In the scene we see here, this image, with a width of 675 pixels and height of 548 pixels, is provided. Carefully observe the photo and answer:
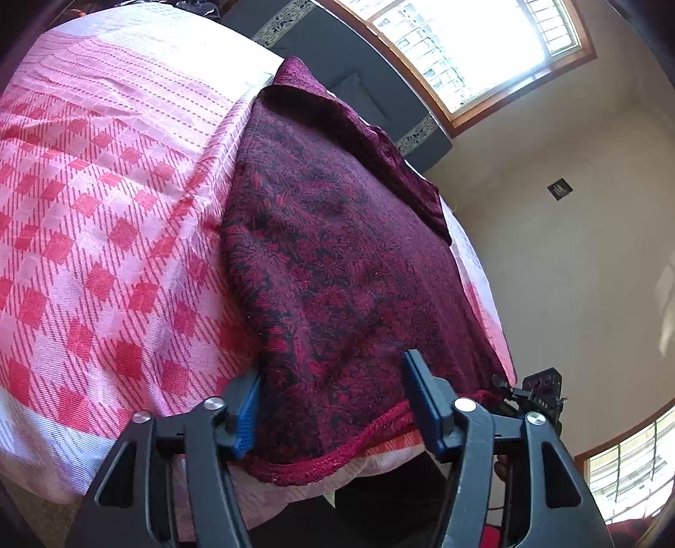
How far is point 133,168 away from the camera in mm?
102

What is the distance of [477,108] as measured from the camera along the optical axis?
1368 mm

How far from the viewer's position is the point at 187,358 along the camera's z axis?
9.1cm

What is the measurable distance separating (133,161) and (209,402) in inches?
5.46

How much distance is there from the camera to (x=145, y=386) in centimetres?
6.9

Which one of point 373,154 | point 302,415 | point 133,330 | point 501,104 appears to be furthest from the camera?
point 501,104

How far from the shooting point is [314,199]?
19.7 cm

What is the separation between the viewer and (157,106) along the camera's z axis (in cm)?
12.6

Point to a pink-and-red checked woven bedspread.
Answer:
(105, 261)

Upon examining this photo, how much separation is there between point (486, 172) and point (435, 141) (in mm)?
764

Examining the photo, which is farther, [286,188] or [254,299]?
[286,188]

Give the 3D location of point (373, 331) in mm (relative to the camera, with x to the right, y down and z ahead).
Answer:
(24, 31, 175)

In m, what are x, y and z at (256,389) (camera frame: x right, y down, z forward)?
(-0.030, 0.039, 0.088)

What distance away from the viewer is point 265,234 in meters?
0.146

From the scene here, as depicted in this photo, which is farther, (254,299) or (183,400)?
(254,299)

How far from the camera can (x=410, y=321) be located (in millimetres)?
216

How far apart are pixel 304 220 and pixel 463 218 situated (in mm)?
2318

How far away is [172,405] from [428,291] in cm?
25.5
